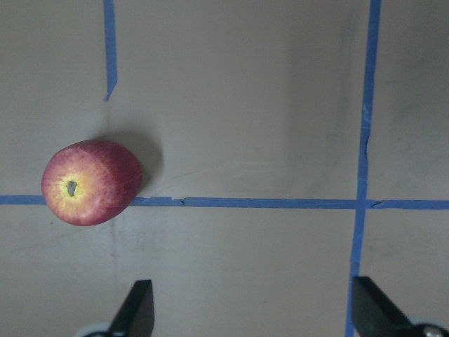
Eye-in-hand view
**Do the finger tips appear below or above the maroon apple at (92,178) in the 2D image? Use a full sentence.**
The finger tips appear below the maroon apple at (92,178) in the 2D image.

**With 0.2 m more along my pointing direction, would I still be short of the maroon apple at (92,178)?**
No.

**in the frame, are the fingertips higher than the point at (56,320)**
Yes.

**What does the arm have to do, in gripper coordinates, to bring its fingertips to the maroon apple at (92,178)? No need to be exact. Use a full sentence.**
The hand-frame displacement from the fingertips to the maroon apple at (92,178) is 12 cm left, 4 cm up and 10 cm forward.

